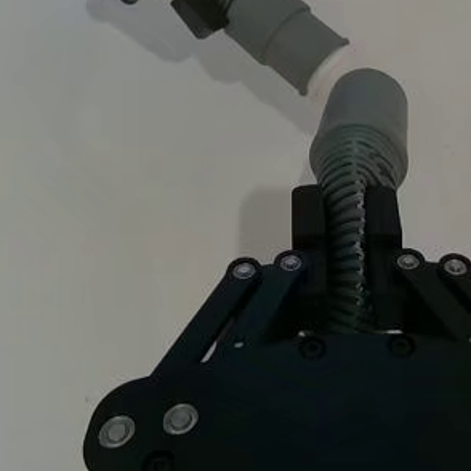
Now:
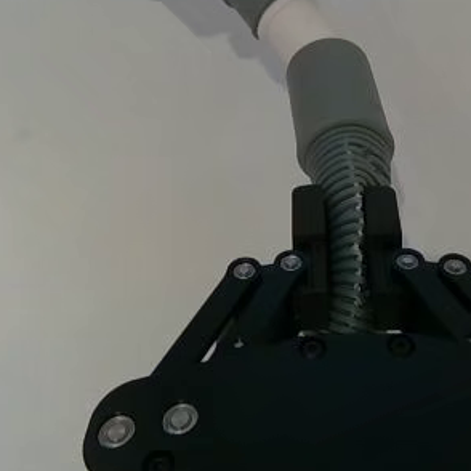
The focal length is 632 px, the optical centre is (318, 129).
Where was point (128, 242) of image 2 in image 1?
out of view
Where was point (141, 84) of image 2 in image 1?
out of view
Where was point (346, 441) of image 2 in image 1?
on the gripper
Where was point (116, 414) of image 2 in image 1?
on the gripper
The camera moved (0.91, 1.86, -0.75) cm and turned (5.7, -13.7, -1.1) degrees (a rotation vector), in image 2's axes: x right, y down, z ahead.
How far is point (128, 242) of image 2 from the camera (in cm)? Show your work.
Match in image 1: out of view, so can't triangulate
Depth by eye ≈ 26.0 cm
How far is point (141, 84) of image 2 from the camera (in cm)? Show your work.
Match in image 1: out of view, so can't triangulate
Depth by eye ≈ 32.3 cm
